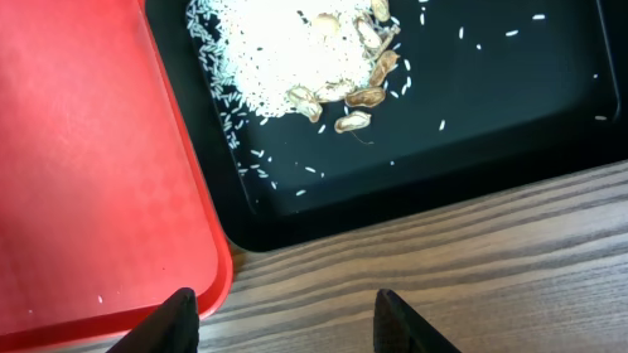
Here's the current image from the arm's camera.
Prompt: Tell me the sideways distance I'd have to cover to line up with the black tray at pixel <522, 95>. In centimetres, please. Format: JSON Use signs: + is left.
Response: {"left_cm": -14.9}

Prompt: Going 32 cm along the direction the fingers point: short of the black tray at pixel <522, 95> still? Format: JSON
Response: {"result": false}

